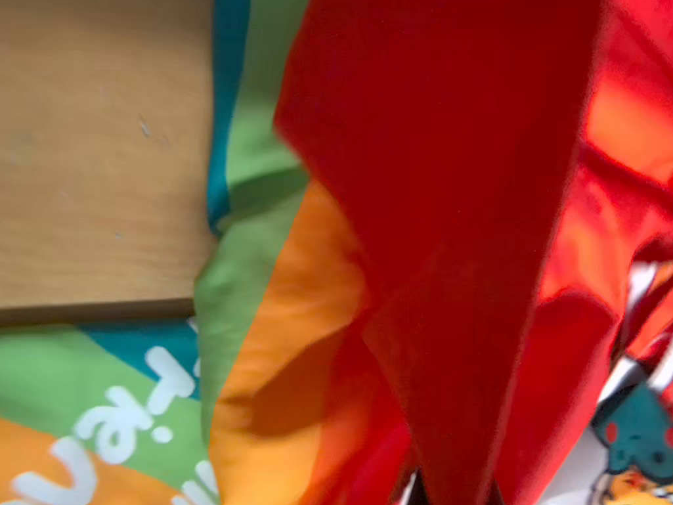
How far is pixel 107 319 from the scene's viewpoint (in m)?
0.20

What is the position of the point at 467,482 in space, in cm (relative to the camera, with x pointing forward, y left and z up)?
(6.7, -2.1, -3.3)

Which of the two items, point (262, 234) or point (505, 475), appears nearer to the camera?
point (505, 475)

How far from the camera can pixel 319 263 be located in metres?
0.18

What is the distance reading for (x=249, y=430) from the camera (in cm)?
17.7

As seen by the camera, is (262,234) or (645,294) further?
(645,294)

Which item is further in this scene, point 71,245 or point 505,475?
point 71,245

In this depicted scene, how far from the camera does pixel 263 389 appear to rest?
6.99 inches

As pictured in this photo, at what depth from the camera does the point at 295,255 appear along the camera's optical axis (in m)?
0.18

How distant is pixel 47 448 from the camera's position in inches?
7.89

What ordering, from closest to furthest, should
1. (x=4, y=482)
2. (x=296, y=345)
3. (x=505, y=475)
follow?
(x=505, y=475) → (x=296, y=345) → (x=4, y=482)

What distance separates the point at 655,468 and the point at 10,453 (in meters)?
0.27

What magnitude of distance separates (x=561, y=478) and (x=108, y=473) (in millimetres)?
201

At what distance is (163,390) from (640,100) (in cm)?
23.8

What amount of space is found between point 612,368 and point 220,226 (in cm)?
19.9

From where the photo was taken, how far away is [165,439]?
20.5 centimetres

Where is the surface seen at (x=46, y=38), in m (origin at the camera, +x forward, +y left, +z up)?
(0.179, 0.096, 0.070)

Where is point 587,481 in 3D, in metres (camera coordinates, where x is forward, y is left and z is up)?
(0.207, -0.127, -0.110)

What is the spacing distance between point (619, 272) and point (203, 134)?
19.5cm

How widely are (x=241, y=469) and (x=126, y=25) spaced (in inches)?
6.14

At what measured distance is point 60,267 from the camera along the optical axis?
0.20m

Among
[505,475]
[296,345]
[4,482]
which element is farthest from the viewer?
[4,482]

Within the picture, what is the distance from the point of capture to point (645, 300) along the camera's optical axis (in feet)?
0.66
